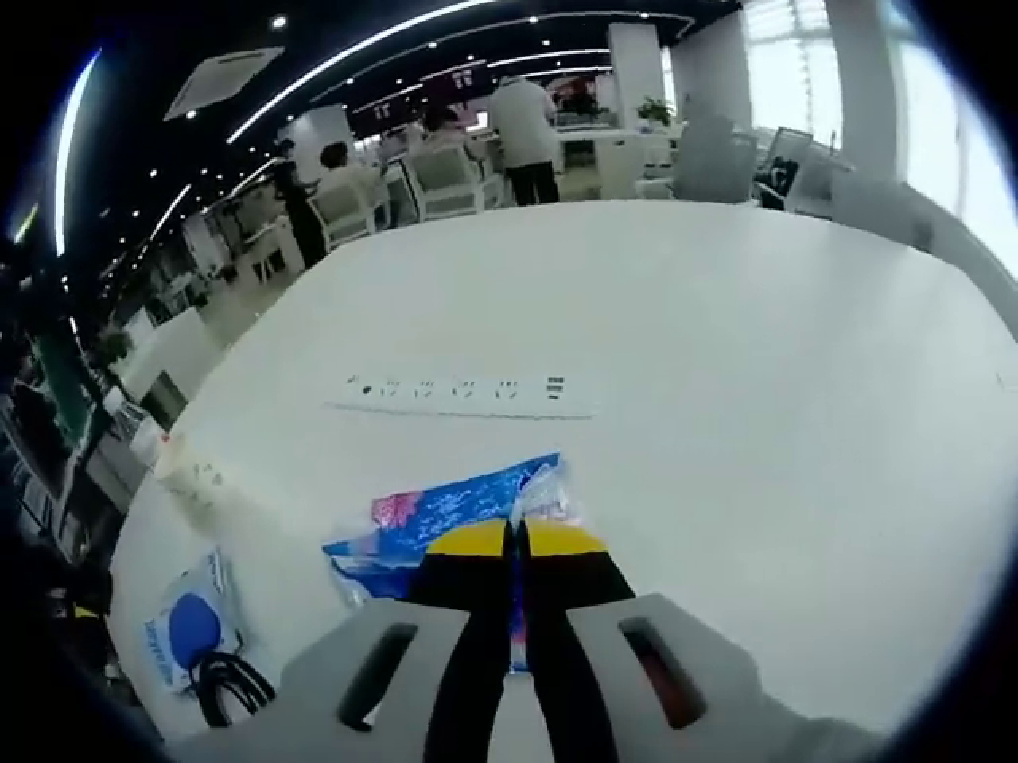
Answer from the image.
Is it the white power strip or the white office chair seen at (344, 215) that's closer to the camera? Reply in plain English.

The white power strip is in front.

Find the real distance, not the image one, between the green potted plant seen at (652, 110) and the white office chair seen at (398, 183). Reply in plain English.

About 259.8 cm.

